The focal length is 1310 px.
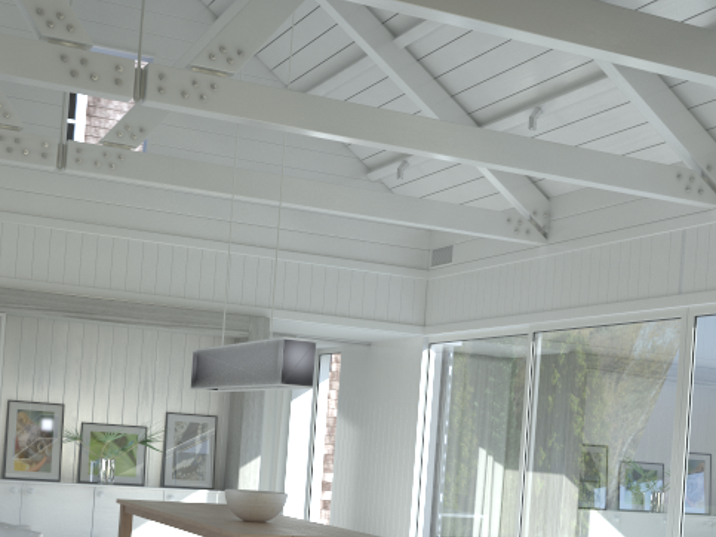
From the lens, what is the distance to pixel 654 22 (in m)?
5.99

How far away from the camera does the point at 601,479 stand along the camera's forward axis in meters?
9.88

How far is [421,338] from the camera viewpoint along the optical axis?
517 inches

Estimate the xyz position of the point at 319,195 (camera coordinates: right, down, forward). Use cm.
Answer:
(-29, -55, 1030)

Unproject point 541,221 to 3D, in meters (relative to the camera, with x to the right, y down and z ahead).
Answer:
(1.55, -0.39, 11.06)

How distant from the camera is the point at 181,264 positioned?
1220cm

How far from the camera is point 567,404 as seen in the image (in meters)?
10.5

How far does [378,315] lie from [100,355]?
2.70 m

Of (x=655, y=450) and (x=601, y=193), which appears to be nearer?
(x=655, y=450)

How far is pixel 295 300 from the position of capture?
12.6 meters

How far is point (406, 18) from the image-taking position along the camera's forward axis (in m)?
10.4

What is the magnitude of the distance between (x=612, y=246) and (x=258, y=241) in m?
3.75

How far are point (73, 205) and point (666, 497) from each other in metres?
5.86

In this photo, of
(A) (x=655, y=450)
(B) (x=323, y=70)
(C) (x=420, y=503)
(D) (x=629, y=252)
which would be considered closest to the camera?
(A) (x=655, y=450)

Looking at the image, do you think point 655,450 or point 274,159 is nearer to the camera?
point 655,450

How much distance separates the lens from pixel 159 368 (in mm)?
12365

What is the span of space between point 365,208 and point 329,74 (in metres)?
2.01

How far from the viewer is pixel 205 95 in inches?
298

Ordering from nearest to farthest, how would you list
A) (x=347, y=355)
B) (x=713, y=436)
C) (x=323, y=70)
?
(x=713, y=436), (x=323, y=70), (x=347, y=355)

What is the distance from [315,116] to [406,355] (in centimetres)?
590

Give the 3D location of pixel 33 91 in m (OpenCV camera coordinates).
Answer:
(-2.80, -1.50, 11.84)

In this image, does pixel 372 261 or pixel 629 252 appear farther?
pixel 372 261

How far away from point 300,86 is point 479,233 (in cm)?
272
